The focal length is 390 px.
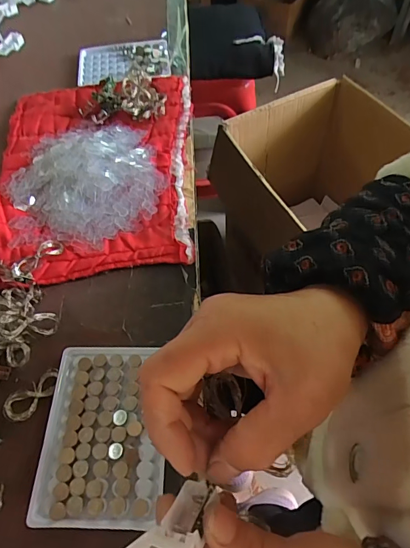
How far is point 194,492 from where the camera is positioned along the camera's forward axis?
0.187 m

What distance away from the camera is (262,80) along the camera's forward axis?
100.4 cm

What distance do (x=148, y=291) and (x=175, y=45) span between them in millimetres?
420

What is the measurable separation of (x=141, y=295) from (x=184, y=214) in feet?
0.328

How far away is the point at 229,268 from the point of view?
3.465ft

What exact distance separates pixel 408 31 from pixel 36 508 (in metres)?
2.113

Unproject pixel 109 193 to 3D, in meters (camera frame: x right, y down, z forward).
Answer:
(-0.104, -0.088, 0.426)

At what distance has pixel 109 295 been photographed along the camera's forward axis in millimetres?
377

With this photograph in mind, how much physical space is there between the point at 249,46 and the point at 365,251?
906mm

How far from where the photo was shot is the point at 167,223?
1.345 feet

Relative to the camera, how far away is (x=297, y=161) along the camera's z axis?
1.005 meters

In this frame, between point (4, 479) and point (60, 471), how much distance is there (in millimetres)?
48

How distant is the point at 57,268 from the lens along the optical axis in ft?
1.271

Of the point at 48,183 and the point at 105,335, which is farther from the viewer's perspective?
the point at 48,183

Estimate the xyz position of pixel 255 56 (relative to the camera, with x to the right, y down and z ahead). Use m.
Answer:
(0.122, -0.528, 0.949)

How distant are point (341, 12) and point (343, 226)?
6.408ft

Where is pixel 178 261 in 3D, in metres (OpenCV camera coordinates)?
(-0.026, -0.012, 0.386)

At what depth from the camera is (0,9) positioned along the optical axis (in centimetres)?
66.9

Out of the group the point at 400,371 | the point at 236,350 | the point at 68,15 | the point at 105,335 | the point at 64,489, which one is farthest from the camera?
the point at 68,15

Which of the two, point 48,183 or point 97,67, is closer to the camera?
point 48,183

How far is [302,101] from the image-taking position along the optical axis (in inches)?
33.71

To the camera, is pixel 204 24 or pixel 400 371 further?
pixel 204 24

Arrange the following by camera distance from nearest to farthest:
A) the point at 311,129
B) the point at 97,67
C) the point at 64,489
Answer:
the point at 64,489, the point at 97,67, the point at 311,129
